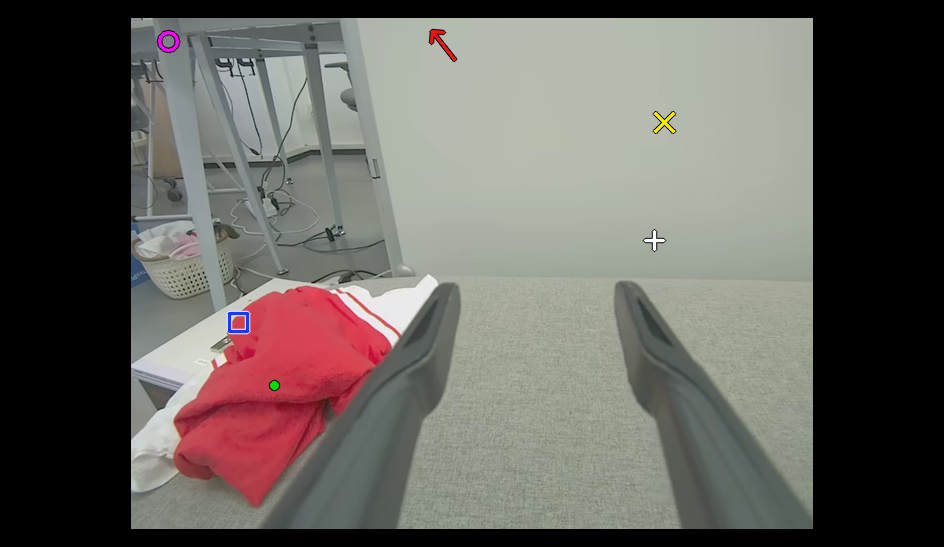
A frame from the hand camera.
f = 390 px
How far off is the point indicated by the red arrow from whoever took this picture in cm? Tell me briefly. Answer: The depth is 59 cm.
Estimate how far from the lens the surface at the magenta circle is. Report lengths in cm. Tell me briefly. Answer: The surface at the magenta circle sits about 86 cm away.
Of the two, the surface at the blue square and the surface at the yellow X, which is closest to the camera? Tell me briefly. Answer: The surface at the blue square is in front.
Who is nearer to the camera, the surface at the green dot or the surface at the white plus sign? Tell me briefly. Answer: The surface at the green dot is the nearer one.
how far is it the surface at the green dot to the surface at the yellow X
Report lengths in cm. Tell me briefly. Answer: Approximately 60 cm.
